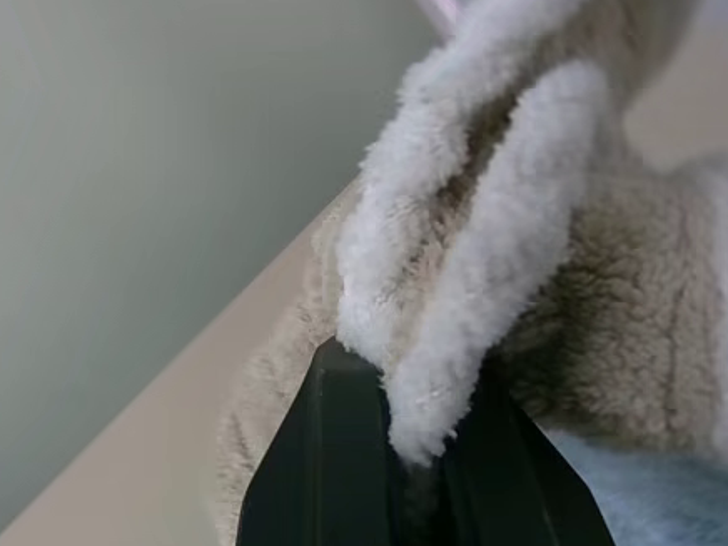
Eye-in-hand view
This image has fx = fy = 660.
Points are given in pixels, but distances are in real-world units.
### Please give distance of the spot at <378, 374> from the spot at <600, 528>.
0.026 meters

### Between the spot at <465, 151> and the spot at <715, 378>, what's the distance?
0.037 meters

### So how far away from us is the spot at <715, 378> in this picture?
0.074 meters

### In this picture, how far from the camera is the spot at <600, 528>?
0.064 meters

